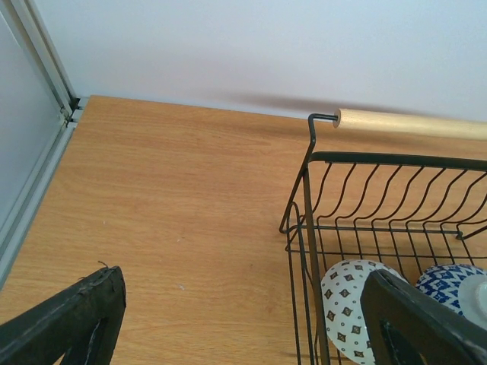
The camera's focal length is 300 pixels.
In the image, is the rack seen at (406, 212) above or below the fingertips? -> above
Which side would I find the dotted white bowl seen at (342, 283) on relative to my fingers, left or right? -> right
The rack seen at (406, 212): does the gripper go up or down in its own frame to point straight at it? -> down
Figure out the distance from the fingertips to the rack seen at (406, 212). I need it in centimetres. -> 44.3 cm
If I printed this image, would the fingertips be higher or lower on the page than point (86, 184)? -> lower
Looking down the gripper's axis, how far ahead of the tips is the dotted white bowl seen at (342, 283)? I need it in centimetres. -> 17.2 cm
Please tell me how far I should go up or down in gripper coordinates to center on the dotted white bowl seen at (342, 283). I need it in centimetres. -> down by 17.0 cm
